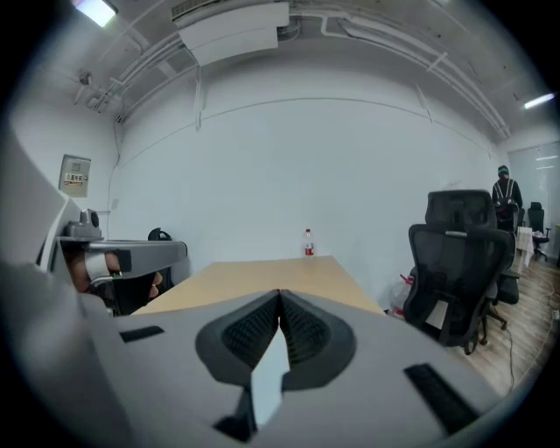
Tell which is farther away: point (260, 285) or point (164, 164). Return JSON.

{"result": "point (164, 164)"}

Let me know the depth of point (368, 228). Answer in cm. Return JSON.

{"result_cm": 98.3}

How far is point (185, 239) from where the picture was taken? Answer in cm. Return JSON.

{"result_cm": 108.8}

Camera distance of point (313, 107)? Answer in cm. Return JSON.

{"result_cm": 93.7}

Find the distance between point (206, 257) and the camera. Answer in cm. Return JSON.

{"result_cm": 108.5}

